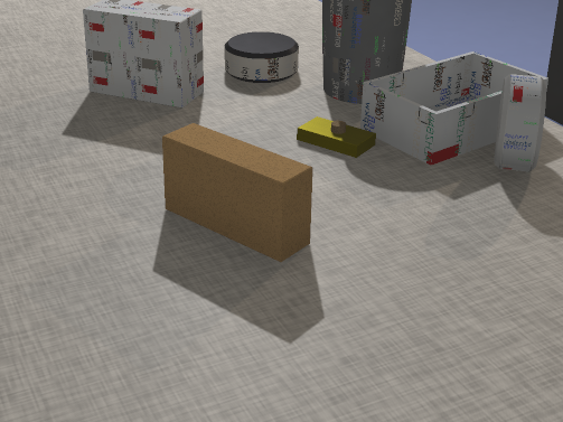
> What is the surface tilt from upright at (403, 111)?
0°
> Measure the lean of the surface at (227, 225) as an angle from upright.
0°
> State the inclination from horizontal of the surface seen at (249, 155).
0°
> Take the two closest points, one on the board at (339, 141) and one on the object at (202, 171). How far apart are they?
145 mm
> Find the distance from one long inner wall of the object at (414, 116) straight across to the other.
88 mm
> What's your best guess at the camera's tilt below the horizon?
29°
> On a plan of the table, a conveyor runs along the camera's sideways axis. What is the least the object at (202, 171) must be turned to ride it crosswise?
51°
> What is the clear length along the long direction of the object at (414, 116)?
146 mm
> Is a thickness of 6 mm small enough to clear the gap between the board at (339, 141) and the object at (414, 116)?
yes
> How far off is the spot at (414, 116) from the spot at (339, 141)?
73 mm
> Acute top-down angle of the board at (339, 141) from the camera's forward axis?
56°
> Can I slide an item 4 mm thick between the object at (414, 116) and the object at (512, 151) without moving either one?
yes
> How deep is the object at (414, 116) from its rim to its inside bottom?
46 mm
